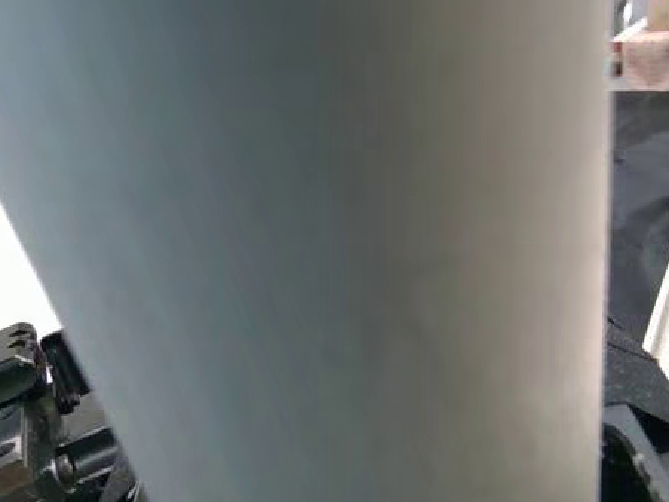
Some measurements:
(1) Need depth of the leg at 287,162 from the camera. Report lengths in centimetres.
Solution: ~4 centimetres
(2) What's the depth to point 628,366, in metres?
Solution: ~0.08 metres
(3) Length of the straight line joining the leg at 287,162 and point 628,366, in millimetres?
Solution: ~55 millimetres
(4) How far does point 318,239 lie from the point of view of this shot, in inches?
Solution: ~2 inches
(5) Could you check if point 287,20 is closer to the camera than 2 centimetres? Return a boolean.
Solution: False
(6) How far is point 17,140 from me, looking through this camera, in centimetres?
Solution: ~4 centimetres
